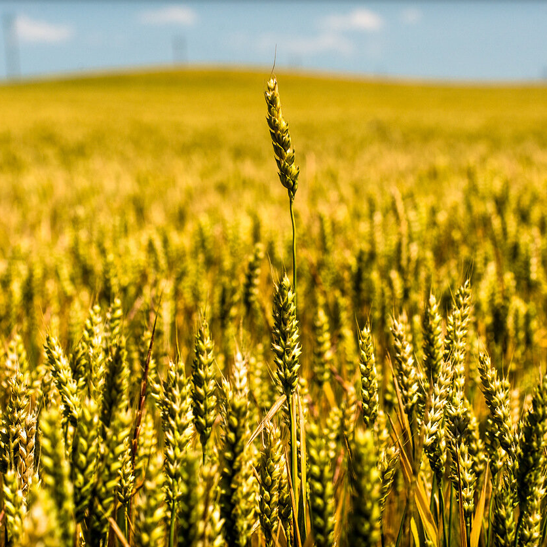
**How far into the scene is the green stem at pixel (294, 257), counting from the camera?**
468 millimetres

